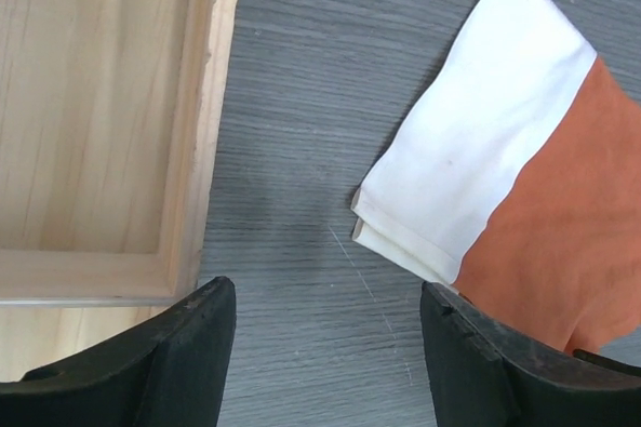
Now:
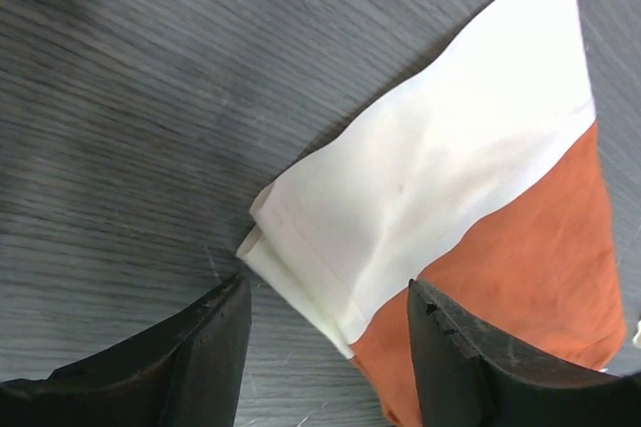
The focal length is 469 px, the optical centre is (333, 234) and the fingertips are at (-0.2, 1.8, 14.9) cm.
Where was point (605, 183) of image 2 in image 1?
out of view
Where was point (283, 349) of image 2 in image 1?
[401, 291]
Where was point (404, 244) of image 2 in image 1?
[467, 202]
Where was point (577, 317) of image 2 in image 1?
out of view
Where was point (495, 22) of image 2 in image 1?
[482, 15]
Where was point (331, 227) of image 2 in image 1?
[407, 205]
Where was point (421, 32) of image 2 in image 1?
[428, 44]
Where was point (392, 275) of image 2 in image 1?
[467, 226]
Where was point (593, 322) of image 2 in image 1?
out of view
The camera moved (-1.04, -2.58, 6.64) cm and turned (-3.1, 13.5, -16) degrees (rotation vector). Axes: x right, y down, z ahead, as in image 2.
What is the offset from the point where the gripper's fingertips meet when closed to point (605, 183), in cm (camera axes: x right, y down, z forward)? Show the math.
In image 1: out of view, so can't triangulate
Depth ≈ 25.4 cm
Right of the camera ≈ 14.9 cm
Down from the camera ≈ -2.8 cm
From the fingertips = (right, down, depth) − fingertips = (14.9, -2.8, 25.4) − (-0.2, 1.8, 14.9) = (15.1, -4.6, 10.5) cm
Would the fingertips close on that exact spot? no
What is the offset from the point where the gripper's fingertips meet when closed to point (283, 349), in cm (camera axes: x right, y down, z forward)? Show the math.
In image 1: (401, 291)
Lens distortion: small
With the camera's turn undone = (401, 291) rotated by (3.1, -13.5, 16) degrees = (277, 267)
Parallax in y = 267 − 349 = -82 px
Pixels from centre = 267 − 234 = 33 px
Depth = (focal length × move down − pixels from centre × move ahead) ÷ parallax = (469 × (-2.58) − 33 × 6.64) ÷ (-82) = (-1210.02 − 219.12) ÷ (-82) = -1429.14 ÷ (-82) = 17.4 cm
Right of the camera = (x − centre x) × depth ÷ focal length = (283 − 333) × 17.4 ÷ 469 = -1.9 cm
Down from the camera = (y − centre y) × depth ÷ focal length = (349 − 234) × 17.4 ÷ 469 = 4.3 cm
From the fingertips = (right, down, depth) − fingertips = (-1.9, 4.3, 17.4) − (-0.2, 1.8, 14.9) = (-1.7, 2.5, 2.5) cm
Would the fingertips close on that exact spot? no
